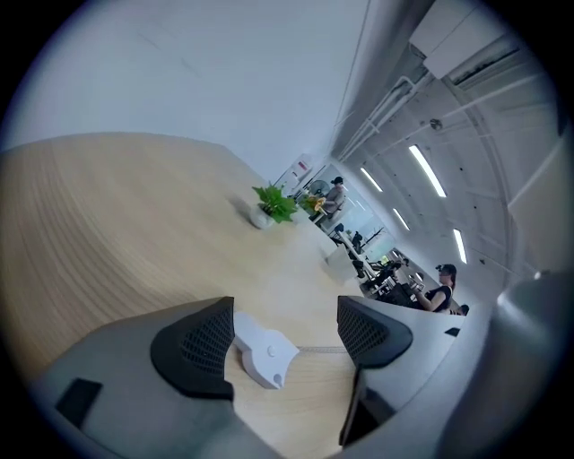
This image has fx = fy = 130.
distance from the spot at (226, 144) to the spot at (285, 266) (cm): 89.2
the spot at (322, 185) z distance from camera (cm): 475.3
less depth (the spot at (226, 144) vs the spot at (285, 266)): spot at (285, 266)
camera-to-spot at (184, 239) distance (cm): 15.2
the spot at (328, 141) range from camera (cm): 299.9
